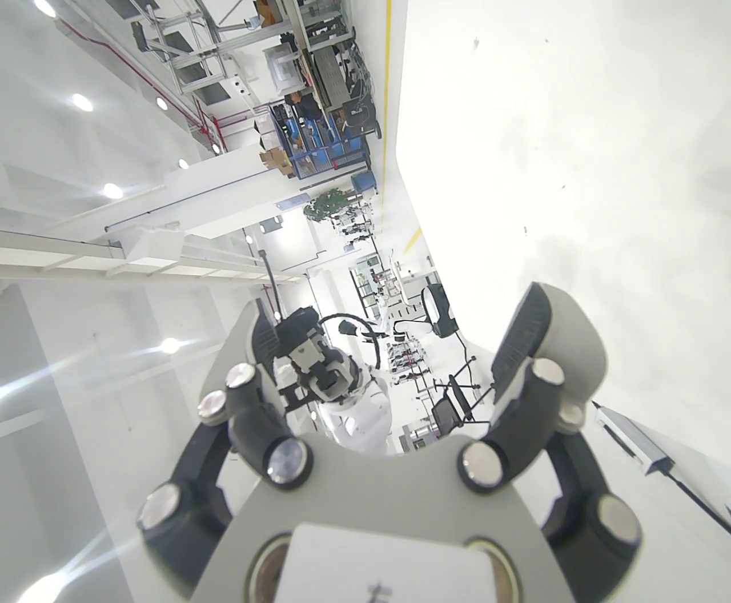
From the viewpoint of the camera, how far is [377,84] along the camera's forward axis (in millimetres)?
3076

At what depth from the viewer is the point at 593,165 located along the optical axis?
190mm

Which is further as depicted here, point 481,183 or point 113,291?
point 113,291

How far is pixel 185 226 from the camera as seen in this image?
535.1 cm

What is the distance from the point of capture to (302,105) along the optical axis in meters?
3.967

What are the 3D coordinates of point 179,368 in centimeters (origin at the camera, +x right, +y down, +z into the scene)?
(-436.3, 179.8, 531.9)

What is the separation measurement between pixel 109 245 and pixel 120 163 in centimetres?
168.2

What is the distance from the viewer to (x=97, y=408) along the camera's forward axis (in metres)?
3.839

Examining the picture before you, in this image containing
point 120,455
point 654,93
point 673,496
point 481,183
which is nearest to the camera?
point 654,93

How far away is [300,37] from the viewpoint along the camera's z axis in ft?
10.469

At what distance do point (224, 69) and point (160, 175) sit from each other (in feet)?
12.364

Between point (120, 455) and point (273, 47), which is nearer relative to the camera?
point (273, 47)

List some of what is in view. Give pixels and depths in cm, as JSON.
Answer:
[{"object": "green potted plant", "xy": [325, 204], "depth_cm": 613.7}]

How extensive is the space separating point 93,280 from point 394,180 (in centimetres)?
559.1

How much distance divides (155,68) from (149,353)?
5979 millimetres

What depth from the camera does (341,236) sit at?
7.358 metres

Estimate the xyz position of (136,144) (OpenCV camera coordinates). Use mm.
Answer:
(-5319, -2914, 5397)

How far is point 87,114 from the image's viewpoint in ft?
15.393
